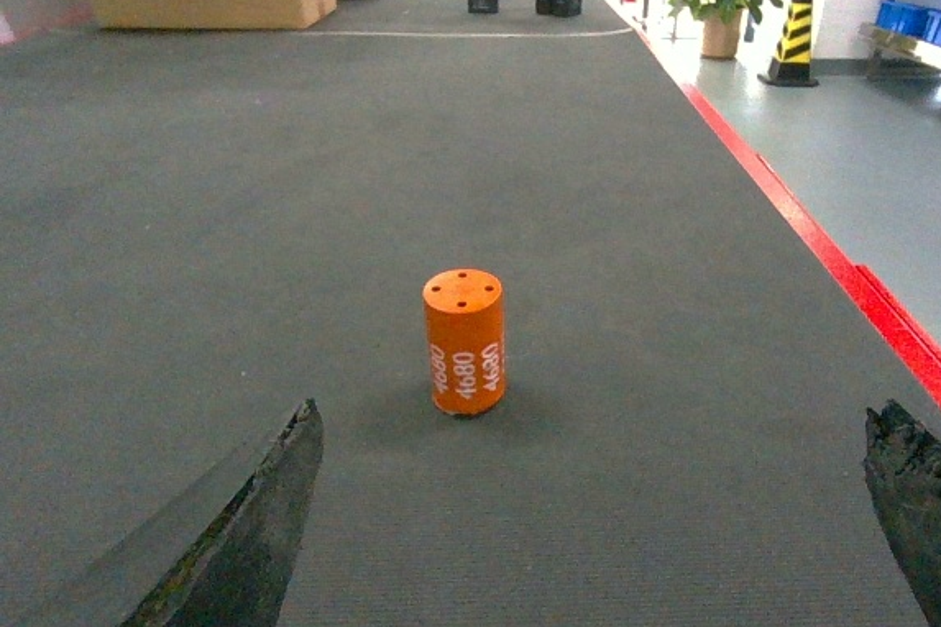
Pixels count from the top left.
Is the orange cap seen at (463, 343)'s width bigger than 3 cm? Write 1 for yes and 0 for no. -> 1
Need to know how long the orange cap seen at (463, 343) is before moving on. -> About 8.8 cm
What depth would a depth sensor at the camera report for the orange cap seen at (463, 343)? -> About 36.7 cm
